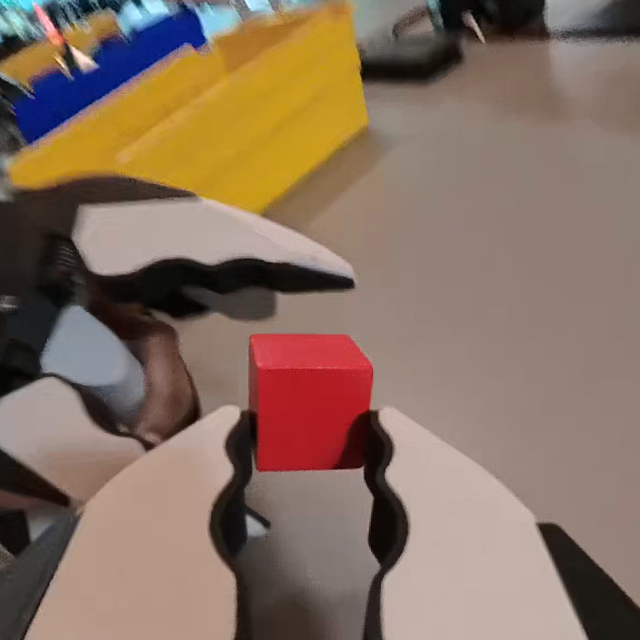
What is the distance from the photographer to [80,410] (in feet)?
0.573

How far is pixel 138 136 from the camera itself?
68.4cm

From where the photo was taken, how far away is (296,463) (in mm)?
131

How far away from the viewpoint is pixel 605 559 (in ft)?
0.659

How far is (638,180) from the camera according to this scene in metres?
0.397

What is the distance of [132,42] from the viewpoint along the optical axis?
87.4 centimetres

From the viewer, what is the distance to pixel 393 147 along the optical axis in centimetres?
58.1

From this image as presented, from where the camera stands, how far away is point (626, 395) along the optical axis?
26.0 centimetres

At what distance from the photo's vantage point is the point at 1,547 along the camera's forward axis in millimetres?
264
